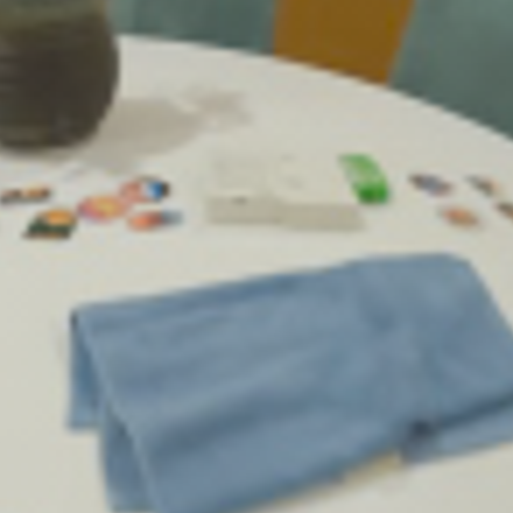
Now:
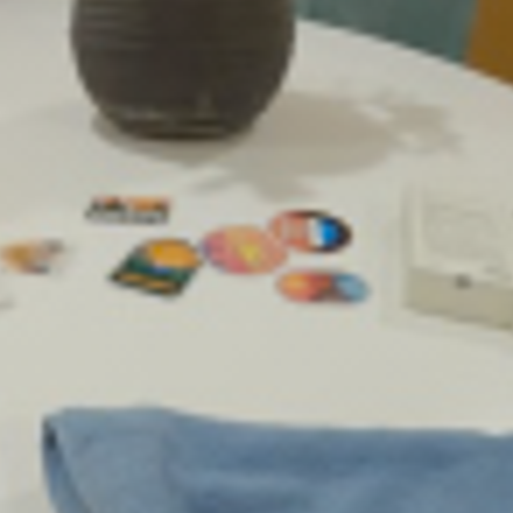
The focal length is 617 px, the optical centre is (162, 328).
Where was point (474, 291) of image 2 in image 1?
[249, 205]
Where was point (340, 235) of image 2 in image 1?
[163, 189]
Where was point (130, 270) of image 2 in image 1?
[34, 230]
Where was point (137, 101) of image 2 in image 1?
[16, 125]
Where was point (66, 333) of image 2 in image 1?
[7, 267]
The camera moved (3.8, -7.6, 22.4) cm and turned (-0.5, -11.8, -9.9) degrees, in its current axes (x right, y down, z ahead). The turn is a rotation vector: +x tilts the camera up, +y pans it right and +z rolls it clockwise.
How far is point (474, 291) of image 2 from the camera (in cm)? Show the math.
Same point in image 1: (249, 205)
Lens distortion: too large to triangulate
Depth by eye ~ 32.5 cm
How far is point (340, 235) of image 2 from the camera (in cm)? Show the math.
Same point in image 1: (163, 189)
Lens distortion: too large to triangulate
Depth by eye ~ 41.0 cm
